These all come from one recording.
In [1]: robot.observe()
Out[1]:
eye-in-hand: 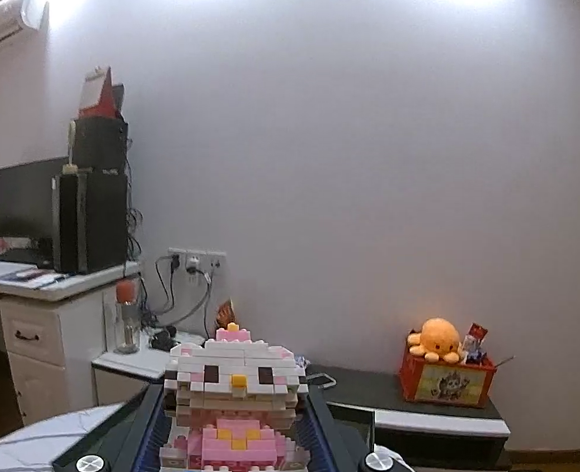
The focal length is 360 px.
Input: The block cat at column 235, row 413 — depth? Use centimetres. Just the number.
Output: 9.0
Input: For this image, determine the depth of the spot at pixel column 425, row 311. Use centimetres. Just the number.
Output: 130.5
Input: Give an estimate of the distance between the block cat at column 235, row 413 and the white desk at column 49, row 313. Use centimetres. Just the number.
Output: 110.0
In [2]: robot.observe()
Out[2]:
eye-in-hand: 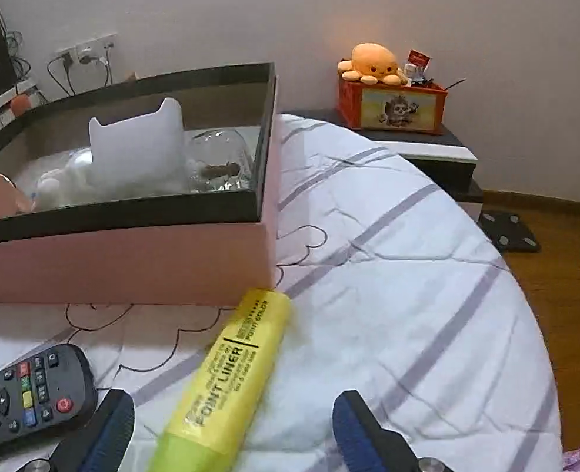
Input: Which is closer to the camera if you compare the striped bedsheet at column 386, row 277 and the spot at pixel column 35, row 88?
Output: striped bedsheet at column 386, row 277
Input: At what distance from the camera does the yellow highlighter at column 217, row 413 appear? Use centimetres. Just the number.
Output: 10.7
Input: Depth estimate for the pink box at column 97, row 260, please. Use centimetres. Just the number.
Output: 14.5
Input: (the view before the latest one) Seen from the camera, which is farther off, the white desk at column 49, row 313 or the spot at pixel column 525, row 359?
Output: spot at pixel column 525, row 359
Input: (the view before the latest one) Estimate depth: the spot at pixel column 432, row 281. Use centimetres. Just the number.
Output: 129.7
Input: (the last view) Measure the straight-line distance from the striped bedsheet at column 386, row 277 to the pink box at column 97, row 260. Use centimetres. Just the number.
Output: 13.5
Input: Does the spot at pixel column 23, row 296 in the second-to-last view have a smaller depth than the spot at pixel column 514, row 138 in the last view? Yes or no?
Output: Yes
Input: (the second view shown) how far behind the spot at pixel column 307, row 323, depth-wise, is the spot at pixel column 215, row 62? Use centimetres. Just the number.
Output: 99.7
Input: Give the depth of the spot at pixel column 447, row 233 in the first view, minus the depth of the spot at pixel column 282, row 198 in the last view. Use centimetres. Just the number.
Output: 105.0
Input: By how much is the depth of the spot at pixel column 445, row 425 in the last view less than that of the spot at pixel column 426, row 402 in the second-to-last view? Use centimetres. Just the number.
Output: 99.2
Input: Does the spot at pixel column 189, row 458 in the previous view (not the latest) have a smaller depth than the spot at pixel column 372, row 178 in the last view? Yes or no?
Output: Yes
